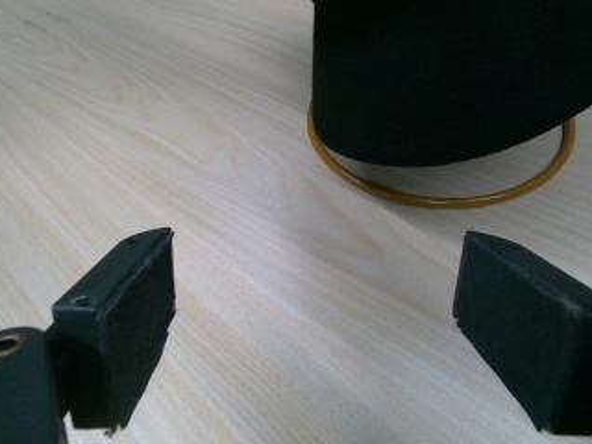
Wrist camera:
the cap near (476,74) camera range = 5 in
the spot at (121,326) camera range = 3 in
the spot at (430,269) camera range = 8 in
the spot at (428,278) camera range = 7 in
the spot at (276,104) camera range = 11 in
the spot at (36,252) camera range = 9 in
